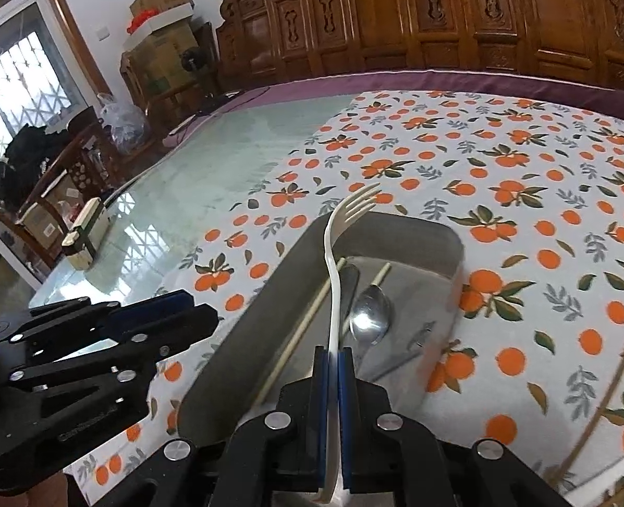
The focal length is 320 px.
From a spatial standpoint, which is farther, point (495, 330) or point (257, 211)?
point (257, 211)

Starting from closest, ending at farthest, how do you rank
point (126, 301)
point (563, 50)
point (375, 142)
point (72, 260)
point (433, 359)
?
point (433, 359)
point (126, 301)
point (375, 142)
point (72, 260)
point (563, 50)

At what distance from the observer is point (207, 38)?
164.7 cm

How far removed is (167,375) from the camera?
266 millimetres

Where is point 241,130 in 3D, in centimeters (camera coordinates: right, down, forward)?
(-16.8, -29.1, 70.9)

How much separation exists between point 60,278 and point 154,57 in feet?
5.09

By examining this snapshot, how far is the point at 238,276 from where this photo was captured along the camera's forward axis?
32.9 centimetres

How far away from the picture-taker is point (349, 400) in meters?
0.09

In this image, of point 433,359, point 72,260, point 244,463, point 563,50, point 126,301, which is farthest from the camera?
point 563,50

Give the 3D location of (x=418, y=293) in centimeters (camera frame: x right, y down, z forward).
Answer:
(8.2, 3.1, 23.7)

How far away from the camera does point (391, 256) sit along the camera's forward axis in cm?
26.4

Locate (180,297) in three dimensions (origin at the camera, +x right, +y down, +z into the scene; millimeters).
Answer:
(-75, 24, 171)

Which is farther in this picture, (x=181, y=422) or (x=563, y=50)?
(x=563, y=50)

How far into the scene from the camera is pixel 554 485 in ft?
0.35

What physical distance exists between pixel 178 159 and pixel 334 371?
0.77m

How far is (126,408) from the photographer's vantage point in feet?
0.28

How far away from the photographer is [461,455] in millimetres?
64

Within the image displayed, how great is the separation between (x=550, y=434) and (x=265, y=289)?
217mm

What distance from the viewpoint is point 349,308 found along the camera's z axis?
0.25m

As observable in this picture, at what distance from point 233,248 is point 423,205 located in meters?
0.22

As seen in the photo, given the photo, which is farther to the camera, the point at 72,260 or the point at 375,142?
the point at 72,260

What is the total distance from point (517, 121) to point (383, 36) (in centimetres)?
97.4

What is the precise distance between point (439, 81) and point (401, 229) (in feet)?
2.99
